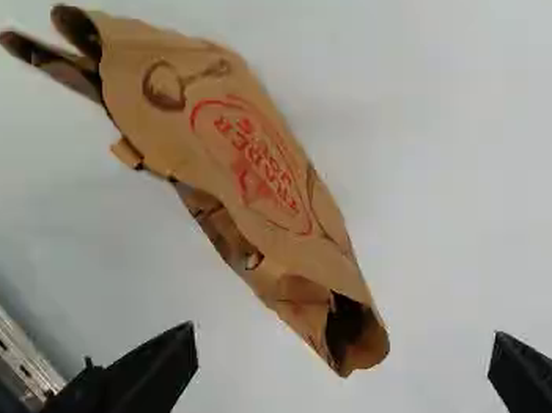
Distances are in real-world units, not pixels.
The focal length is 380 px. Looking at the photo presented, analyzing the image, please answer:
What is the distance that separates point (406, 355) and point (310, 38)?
0.522 meters

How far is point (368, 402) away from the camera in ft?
2.028

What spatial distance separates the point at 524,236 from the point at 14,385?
825 millimetres

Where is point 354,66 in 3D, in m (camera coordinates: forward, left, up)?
(0.548, -0.113, 0.195)

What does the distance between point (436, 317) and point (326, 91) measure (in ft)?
1.346

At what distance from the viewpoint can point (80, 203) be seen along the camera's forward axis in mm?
562

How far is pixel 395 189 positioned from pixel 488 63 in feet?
0.755

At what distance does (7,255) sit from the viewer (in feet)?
1.866

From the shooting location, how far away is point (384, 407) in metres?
0.620

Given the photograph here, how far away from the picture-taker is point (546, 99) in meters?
0.558

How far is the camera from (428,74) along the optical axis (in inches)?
21.68

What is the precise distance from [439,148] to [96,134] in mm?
481

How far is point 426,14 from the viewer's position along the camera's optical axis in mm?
540

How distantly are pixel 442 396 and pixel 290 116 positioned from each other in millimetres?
561

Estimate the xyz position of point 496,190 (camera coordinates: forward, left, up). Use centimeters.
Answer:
(57.5, -36.0, 2.9)

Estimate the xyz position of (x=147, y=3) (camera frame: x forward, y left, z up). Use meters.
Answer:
(0.533, 0.153, 0.245)

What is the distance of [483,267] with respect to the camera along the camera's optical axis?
592mm

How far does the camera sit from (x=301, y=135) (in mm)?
558
